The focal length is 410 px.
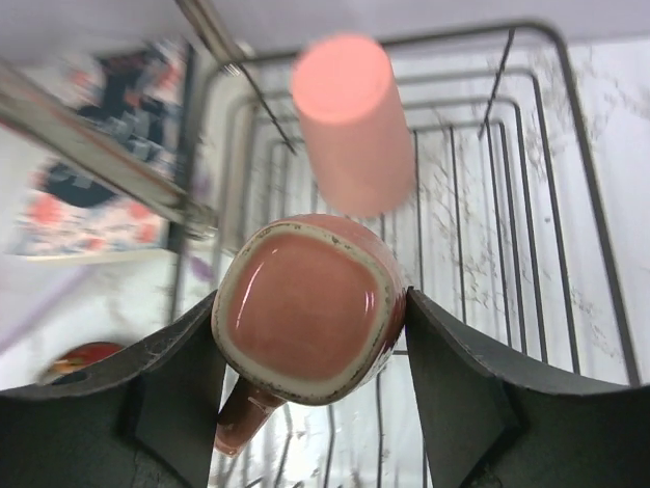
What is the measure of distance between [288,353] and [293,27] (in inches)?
14.30

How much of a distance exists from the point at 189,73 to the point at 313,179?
0.142 meters

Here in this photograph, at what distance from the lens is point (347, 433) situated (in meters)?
0.322

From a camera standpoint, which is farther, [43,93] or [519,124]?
[519,124]

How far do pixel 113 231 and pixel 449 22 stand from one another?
1.114 ft

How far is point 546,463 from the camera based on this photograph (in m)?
0.059

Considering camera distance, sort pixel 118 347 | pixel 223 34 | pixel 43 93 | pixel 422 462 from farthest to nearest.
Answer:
pixel 118 347, pixel 223 34, pixel 422 462, pixel 43 93

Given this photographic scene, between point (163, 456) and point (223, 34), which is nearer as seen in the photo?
point (163, 456)

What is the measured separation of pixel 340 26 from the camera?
0.380 meters

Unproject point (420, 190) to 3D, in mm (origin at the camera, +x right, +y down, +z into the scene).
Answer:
(85, -48, 365)

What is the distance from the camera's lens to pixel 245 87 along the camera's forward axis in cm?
35.9

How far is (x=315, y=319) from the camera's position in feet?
0.368

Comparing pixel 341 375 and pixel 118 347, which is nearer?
pixel 341 375

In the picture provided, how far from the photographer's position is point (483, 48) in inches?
15.23

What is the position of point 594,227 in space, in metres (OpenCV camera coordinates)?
(0.217, -0.013, 0.324)

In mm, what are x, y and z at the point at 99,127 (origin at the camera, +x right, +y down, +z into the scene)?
(-197, -102, 350)

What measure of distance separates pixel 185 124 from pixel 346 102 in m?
0.163

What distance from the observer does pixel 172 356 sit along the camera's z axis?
0.088 meters

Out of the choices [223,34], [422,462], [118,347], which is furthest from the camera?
[118,347]

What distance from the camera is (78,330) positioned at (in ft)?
1.327

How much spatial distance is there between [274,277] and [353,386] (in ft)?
0.121

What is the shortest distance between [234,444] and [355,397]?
0.730 feet

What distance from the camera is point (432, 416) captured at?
11.1 centimetres
